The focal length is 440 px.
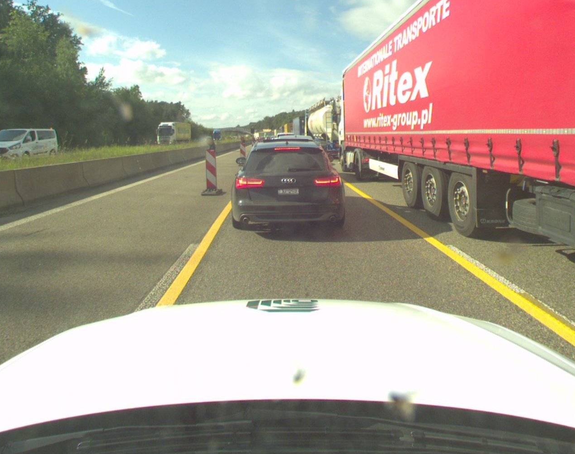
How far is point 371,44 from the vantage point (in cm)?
1142

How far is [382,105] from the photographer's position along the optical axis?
10657 millimetres

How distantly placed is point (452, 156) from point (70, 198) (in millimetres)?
9256

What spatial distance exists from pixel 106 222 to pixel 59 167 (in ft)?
17.7

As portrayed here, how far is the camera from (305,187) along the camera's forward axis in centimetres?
665

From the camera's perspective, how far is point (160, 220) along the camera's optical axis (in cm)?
819

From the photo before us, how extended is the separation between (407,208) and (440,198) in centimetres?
193

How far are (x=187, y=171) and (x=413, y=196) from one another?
12.5 m

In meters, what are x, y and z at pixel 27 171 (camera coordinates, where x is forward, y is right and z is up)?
(10.59, -6.40, 1.35)

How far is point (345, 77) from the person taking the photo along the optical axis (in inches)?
629

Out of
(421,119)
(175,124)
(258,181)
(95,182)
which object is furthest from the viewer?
(175,124)

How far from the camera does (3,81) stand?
41.3 meters

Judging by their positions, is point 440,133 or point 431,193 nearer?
point 440,133

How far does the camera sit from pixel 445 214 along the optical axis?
752 centimetres

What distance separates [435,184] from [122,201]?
7.16m

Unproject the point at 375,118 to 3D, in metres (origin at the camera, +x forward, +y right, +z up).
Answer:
(11.21, 2.30, 2.80)

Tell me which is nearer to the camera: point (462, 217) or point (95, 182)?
point (462, 217)

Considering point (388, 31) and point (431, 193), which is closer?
point (431, 193)

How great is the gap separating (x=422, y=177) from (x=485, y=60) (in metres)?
3.47

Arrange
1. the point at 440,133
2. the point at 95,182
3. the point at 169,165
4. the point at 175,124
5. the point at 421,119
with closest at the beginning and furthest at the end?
the point at 440,133 → the point at 421,119 → the point at 95,182 → the point at 169,165 → the point at 175,124

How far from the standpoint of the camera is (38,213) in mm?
8866

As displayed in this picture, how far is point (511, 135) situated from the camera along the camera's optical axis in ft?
16.0

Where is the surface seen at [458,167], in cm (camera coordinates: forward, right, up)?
(655, 254, 89)
